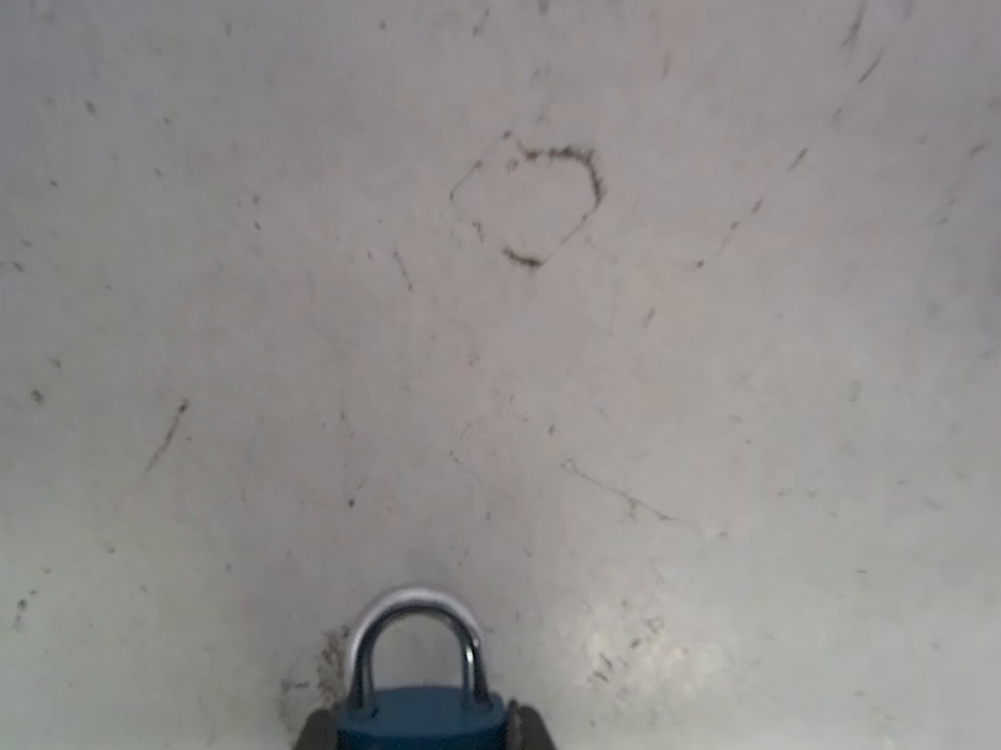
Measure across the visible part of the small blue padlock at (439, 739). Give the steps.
True size ~ 2.3 cm
Opposite edges: (339, 739), (503, 739)
Apparent size = 503 - 339 = 164 px
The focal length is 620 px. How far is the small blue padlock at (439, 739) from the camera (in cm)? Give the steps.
Depth = focal length * true size / apparent size = 620 * 2.3 / 164 = 8.7 cm
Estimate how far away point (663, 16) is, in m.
0.101
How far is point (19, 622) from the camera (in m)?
0.110
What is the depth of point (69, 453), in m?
0.107
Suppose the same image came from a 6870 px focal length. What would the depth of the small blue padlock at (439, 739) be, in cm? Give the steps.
Depth = focal length * true size / apparent size = 6870 * 2.3 / 164 = 96.3 cm
